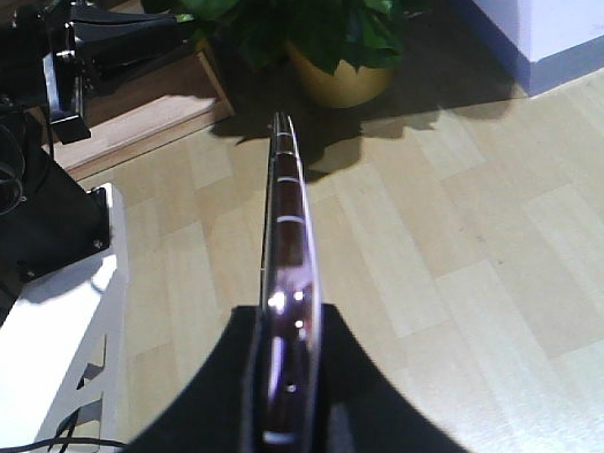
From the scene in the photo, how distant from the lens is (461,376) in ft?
3.755

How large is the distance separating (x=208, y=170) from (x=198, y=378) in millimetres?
1640

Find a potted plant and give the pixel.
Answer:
[342,63]

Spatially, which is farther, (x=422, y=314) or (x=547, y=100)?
(x=547, y=100)

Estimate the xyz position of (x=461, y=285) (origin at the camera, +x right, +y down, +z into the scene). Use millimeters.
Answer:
(346, 128, 1251)

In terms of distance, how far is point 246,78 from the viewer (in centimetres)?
188.5

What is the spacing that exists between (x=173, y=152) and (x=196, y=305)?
1.904ft

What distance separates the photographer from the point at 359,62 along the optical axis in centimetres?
133.6

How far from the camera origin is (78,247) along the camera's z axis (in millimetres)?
531

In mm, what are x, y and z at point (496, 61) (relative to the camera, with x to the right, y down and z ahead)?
(542, -461, 1597)

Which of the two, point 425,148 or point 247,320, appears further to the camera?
point 425,148

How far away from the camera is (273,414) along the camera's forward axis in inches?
3.19

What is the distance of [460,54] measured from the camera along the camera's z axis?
1656 millimetres

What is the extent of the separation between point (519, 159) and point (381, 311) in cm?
51.1

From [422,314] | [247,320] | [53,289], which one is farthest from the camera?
[422,314]

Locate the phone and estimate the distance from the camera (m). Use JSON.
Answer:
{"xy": [287, 213], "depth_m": 0.127}

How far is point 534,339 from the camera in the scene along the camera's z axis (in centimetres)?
114.4

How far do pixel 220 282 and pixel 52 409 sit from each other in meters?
0.997

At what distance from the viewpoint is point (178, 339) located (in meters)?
1.387
